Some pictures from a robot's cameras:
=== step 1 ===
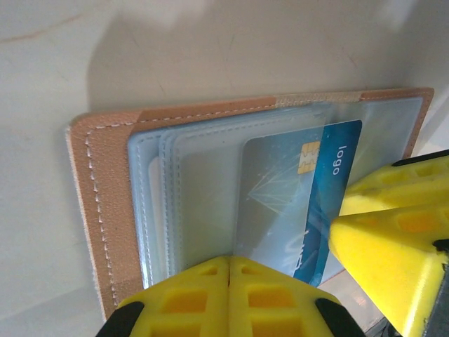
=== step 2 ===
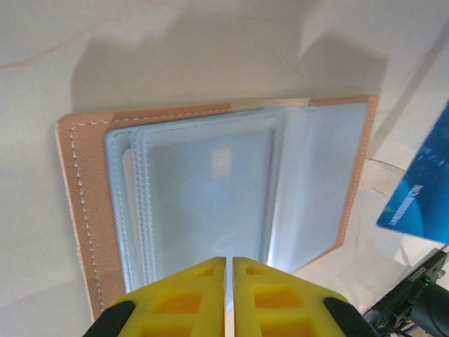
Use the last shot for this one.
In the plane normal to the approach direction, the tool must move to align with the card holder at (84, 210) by 47 mm to the left and 21 mm up.
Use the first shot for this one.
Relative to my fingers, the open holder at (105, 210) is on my left.
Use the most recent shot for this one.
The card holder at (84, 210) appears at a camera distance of 88 mm.
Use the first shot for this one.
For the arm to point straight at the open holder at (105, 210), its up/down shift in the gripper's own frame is 31 mm up.
